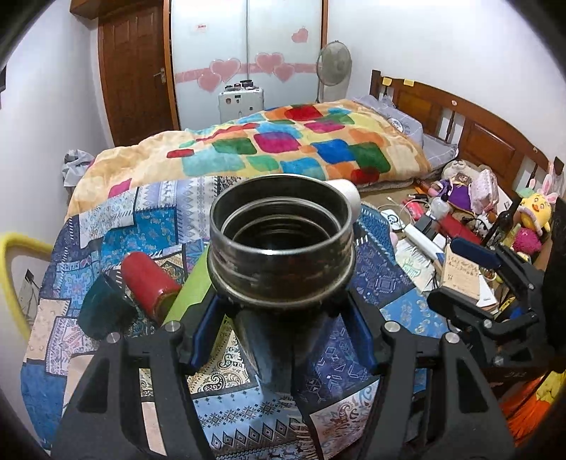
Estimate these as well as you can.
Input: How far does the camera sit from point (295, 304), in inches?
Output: Roughly 3.0in.
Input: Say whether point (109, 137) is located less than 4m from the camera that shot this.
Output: yes
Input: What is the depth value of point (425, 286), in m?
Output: I'd estimate 0.469m.
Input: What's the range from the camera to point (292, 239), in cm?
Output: Point (292, 239) sits about 12.0cm away.
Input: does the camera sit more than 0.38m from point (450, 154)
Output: yes
